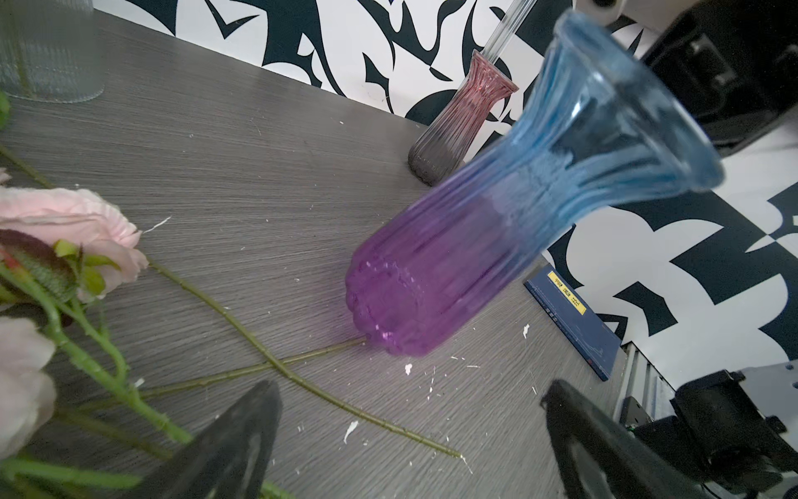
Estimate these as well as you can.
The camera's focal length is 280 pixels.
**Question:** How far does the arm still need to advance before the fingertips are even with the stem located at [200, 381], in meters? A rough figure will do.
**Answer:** ~0.06m

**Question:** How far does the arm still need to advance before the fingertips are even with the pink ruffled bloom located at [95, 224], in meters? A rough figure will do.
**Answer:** ~0.08m

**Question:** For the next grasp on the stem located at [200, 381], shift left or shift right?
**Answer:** left

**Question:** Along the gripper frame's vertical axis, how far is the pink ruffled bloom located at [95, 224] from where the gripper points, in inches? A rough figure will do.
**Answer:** 1in up

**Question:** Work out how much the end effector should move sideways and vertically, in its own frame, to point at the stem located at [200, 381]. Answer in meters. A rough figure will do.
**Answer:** 0.13m to the left, then 0.07m down

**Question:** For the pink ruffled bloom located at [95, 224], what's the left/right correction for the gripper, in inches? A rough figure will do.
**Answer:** 7in to the left

